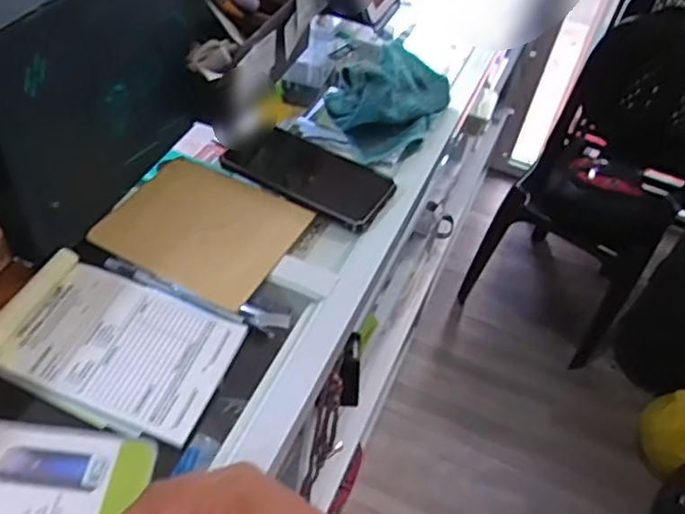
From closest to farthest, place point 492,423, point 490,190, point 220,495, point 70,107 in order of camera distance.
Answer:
point 220,495
point 70,107
point 492,423
point 490,190

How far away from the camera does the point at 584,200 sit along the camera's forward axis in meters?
1.477

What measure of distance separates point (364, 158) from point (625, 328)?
1389 millimetres

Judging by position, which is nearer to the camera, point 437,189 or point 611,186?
point 437,189

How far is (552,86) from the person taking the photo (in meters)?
2.531

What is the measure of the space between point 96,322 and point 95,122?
0.518ft

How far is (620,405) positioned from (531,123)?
47.51 inches

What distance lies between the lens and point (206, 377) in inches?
17.71

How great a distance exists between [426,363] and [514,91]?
2.697ft

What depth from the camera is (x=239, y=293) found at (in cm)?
50.6

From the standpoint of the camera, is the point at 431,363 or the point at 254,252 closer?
the point at 254,252

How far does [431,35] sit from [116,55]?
4.335 ft

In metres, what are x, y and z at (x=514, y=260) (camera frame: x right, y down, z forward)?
(0.554, 0.010, 2.037)

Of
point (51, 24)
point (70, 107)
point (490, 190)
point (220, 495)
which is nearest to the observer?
point (220, 495)

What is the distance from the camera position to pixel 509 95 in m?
1.855

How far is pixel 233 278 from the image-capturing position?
1.695 feet

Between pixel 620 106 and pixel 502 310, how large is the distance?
25.26 inches

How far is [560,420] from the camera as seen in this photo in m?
1.682

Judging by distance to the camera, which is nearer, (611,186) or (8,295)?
(8,295)

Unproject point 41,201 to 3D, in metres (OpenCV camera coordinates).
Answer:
(-0.226, -0.042, 0.454)

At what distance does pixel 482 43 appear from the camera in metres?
1.610

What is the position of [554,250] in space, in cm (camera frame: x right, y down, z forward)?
(68.6, -2.2, 205.2)

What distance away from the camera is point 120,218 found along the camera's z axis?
544 mm
